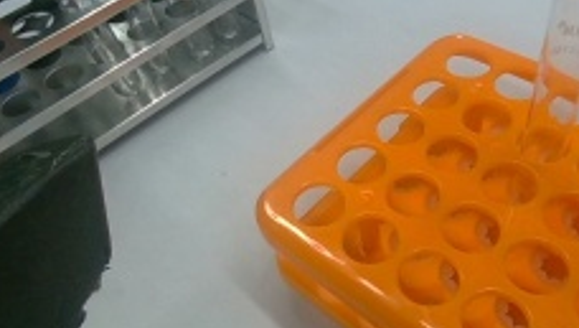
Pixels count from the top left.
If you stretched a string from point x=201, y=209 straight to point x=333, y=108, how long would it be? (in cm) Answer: 8.6 centimeters
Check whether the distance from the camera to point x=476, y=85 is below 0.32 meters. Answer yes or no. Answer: Yes
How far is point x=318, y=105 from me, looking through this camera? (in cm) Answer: 28.8 centimeters
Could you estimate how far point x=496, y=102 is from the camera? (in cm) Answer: 20.2 centimeters
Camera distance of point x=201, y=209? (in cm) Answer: 25.6 centimeters
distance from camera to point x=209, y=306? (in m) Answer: 0.223 meters
